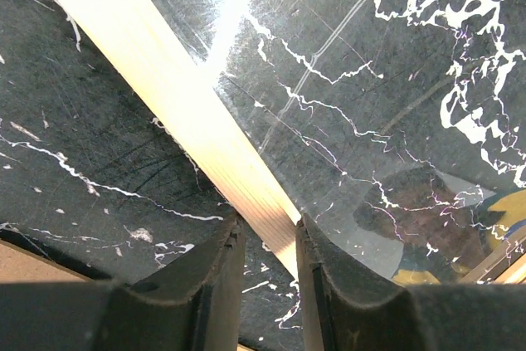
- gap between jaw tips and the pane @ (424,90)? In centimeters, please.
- Looks like 9.8 cm.
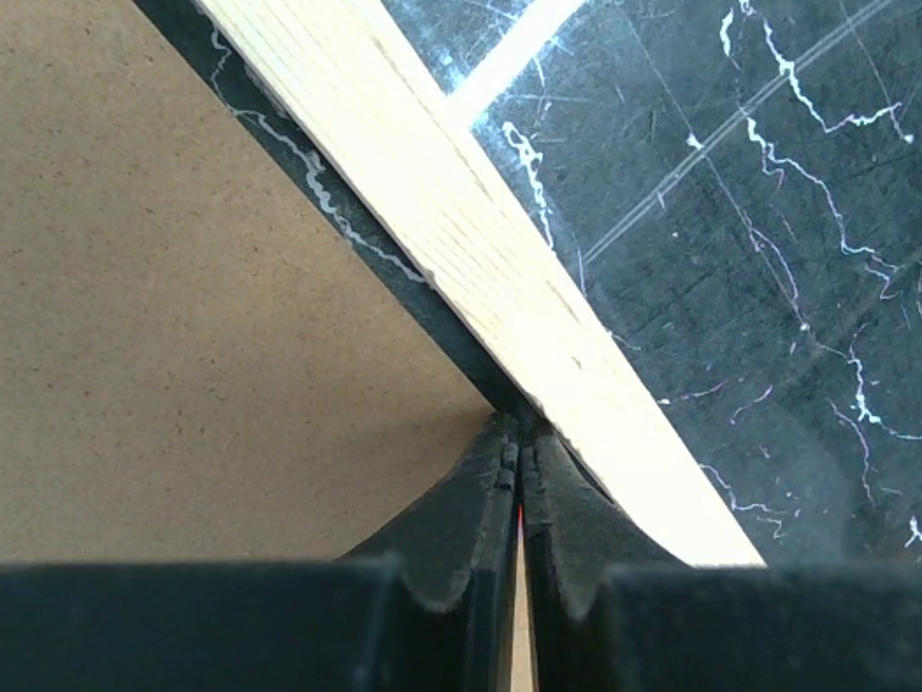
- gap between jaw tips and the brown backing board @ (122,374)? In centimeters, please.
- Looks like 7.0 cm.
